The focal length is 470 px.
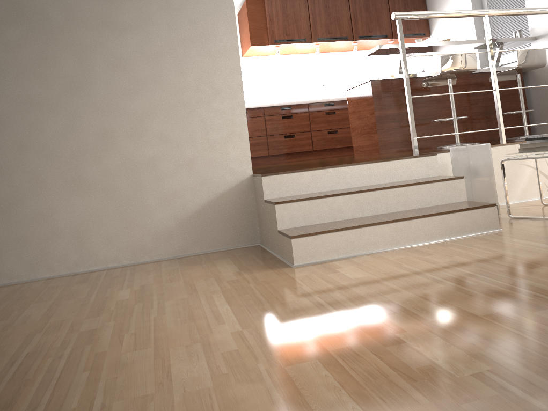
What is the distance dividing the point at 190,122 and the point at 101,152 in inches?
22.3

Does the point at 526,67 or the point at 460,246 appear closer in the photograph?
the point at 460,246

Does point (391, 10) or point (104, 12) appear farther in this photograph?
point (391, 10)

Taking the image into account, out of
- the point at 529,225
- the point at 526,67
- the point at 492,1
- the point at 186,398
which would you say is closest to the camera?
the point at 186,398

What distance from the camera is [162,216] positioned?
2.94 meters

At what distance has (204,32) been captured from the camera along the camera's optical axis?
2.91 metres

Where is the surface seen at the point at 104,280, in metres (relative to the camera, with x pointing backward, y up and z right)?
(-2.57, -0.39, -0.89)

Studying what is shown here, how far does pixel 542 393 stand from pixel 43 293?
2.20 metres

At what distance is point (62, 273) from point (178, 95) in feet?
4.09

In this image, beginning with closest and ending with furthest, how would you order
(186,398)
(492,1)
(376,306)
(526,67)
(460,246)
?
(186,398) < (376,306) < (460,246) < (526,67) < (492,1)

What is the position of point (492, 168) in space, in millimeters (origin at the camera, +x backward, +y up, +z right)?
(-3140, 246, 1460)

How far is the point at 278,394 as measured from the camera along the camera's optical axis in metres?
1.17

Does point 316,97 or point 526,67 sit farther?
point 316,97

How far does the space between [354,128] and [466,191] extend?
7.06 ft

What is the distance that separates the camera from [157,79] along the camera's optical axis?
286 cm

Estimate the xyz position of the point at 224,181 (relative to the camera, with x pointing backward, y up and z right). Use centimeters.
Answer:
(-301, 15, -32)

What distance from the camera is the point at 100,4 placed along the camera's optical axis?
2.74m

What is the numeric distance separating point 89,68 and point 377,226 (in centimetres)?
192

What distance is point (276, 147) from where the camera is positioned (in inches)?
241

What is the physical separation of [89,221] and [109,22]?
1216 millimetres

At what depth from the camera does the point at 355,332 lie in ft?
4.86

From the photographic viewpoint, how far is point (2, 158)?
2.69 metres

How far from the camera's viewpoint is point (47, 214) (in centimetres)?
277
